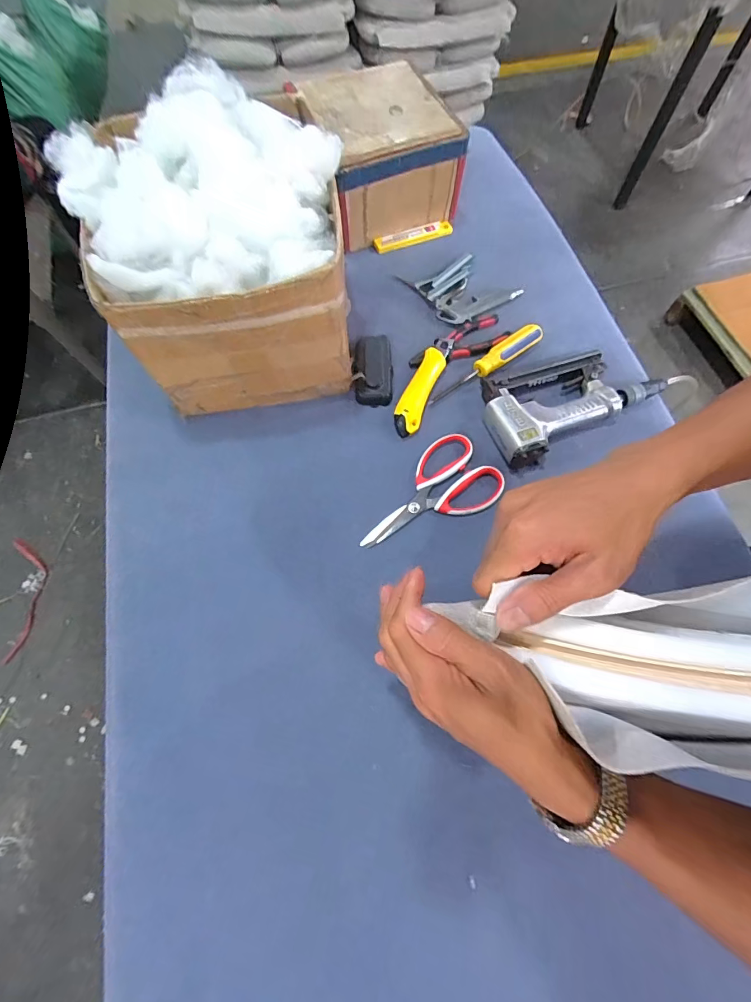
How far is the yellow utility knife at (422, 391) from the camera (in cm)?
56.4
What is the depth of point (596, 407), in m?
0.531
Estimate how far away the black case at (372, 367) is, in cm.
57.4
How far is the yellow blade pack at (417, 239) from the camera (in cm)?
68.5
